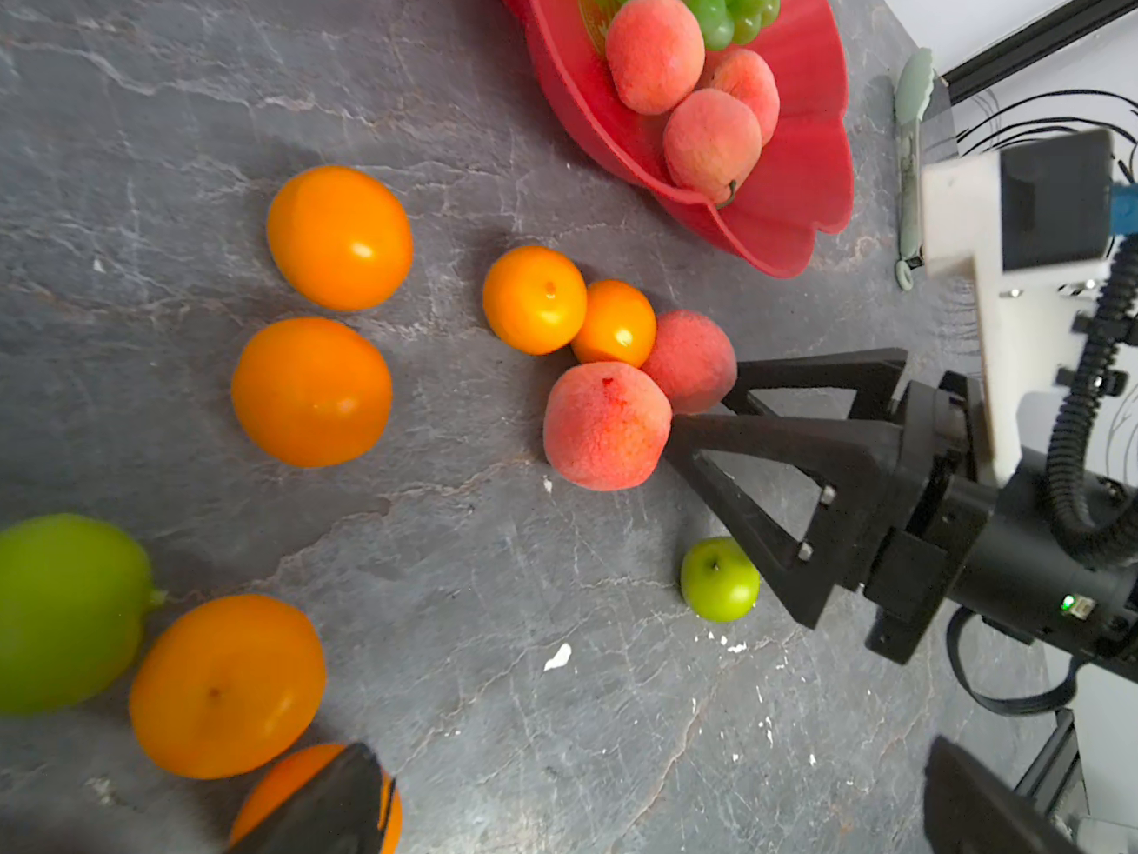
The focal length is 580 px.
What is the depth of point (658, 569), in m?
0.23
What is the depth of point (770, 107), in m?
0.28
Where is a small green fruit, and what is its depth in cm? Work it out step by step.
Location: (718, 579)
Edge pixels: (693, 546), (743, 616)
Size in the image = sqrt((743 - 693)^2 + (616 - 546)^2) = 86 px
Physical size: about 3.2 cm
Depth = focal length * physical size / size in the image = 580 * 3.2 / 86 = 21.6 cm
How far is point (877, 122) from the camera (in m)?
0.52
